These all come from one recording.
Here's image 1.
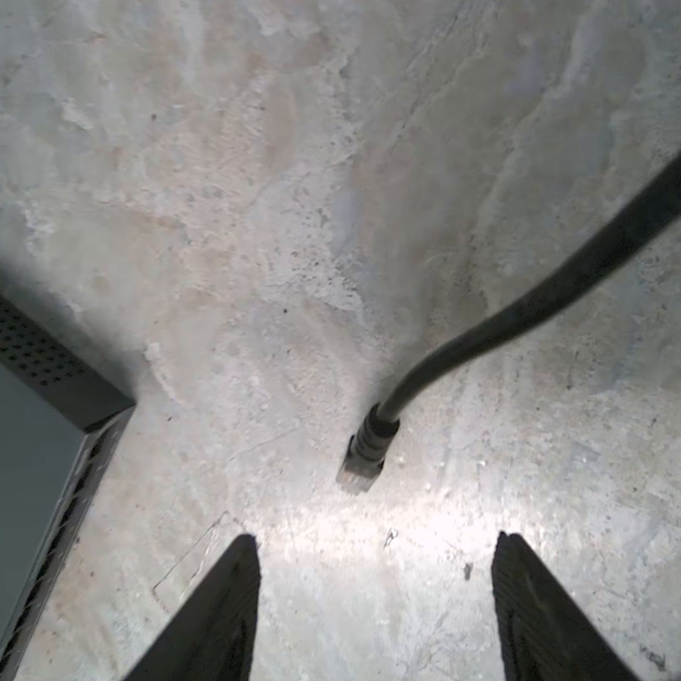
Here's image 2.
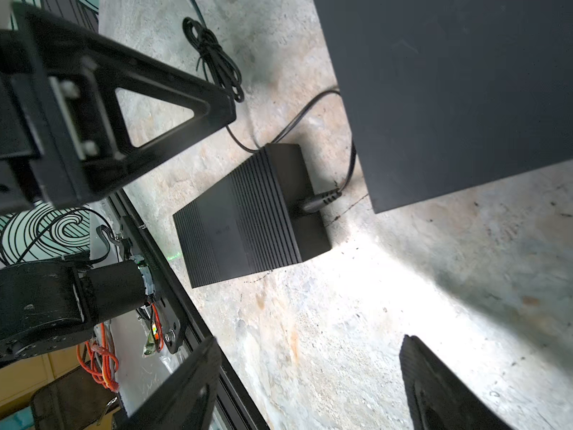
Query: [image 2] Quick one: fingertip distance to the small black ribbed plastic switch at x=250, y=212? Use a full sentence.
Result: The small black ribbed plastic switch at x=250, y=212 is located 86 millimeters from the end effector's fingertips.
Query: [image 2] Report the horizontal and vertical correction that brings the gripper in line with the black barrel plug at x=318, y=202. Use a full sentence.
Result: To face the black barrel plug at x=318, y=202 head-on, the hand should translate 7 millimeters right and 30 millimeters up.
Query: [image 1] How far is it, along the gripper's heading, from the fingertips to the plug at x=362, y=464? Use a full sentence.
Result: The forward distance from the fingertips along the tool axis to the plug at x=362, y=464 is 49 millimeters.
